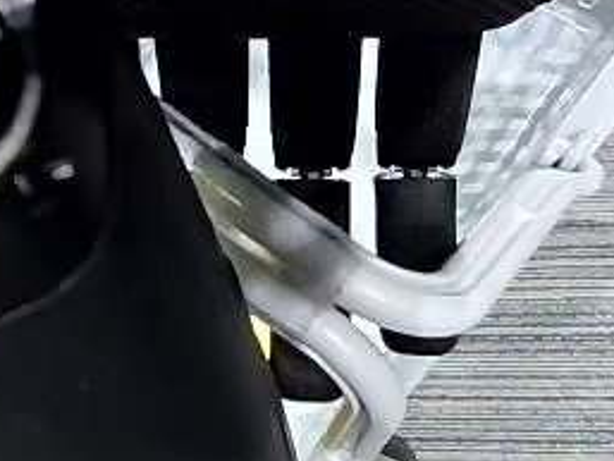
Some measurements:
the spot at pixel (252, 175) distance to camera - 11 cm.
est. distance the spot at pixel (132, 211) to the spot at pixel (220, 457) - 3 cm.
farther from lens, the spot at pixel (242, 328) or the spot at pixel (464, 435) - The spot at pixel (464, 435).
the spot at pixel (220, 457) distance from lens - 8 cm.
the spot at pixel (132, 211)-the spot at pixel (431, 309) closer to camera - The spot at pixel (132, 211).
the spot at pixel (283, 333) observed depth - 11 cm.
Euclidean the spot at pixel (242, 328)–the spot at pixel (283, 333) - 3 cm.
